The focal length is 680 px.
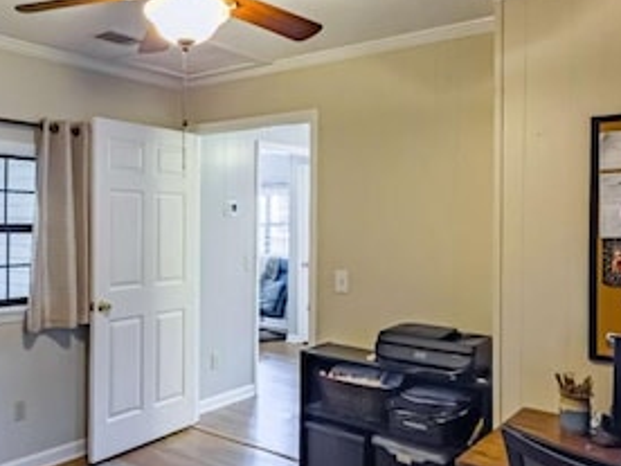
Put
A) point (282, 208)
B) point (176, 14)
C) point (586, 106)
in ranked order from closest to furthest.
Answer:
point (176, 14) → point (586, 106) → point (282, 208)

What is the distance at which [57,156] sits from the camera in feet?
11.8

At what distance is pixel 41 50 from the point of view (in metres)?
3.60

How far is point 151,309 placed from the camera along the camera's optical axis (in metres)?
4.15

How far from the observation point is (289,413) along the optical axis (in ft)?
16.6

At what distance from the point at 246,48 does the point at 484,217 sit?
1544 millimetres

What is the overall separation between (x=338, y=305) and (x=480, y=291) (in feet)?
2.61

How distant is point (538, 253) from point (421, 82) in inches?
48.7

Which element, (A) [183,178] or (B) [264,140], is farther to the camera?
(B) [264,140]

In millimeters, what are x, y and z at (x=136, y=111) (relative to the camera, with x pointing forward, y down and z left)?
(4288, -776, 1128)

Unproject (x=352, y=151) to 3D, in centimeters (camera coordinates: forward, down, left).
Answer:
(398, -44, -20)

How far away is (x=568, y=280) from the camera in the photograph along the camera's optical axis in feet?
9.33

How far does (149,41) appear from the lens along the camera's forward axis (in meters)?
2.54

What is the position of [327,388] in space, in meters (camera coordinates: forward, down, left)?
(3.55, 0.81, -0.07)

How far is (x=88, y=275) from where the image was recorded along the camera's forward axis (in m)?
3.70

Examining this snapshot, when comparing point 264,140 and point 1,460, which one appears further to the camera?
point 264,140

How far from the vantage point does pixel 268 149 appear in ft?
25.7

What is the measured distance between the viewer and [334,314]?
4.02 m

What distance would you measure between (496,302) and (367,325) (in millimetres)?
1049

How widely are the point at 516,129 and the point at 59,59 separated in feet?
7.85

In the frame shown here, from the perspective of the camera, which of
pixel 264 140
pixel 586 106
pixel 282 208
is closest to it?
pixel 586 106

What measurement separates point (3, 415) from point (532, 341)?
103 inches

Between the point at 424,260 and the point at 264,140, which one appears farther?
the point at 264,140
